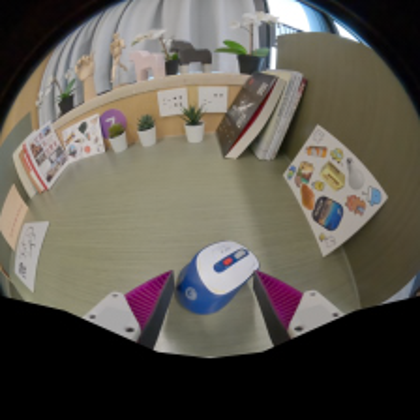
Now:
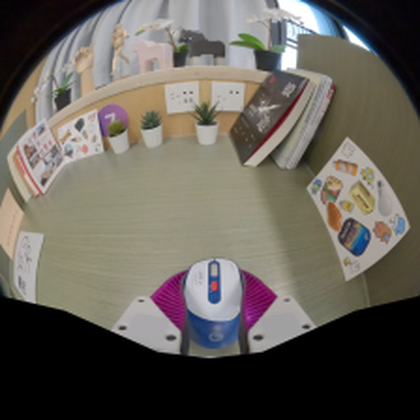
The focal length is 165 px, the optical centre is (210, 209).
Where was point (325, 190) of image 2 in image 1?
[298, 174]
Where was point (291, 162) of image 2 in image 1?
[269, 153]
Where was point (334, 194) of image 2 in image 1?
[307, 176]
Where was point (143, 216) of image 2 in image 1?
[137, 200]
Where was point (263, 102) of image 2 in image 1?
[242, 102]
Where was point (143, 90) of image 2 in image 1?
[139, 97]
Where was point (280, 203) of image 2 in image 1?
[255, 187]
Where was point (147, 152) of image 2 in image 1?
[143, 151]
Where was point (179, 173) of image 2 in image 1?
[169, 166]
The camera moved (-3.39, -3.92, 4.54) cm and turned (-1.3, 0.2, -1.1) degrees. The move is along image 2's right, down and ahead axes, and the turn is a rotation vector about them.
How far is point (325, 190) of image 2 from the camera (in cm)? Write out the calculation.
Match in image 1: (298, 174)
Lens distortion: too large to triangulate
Estimated depth: about 25.2 cm
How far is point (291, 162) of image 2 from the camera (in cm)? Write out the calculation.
Match in image 1: (269, 153)
Lens distortion: too large to triangulate
Estimated depth: about 32.6 cm
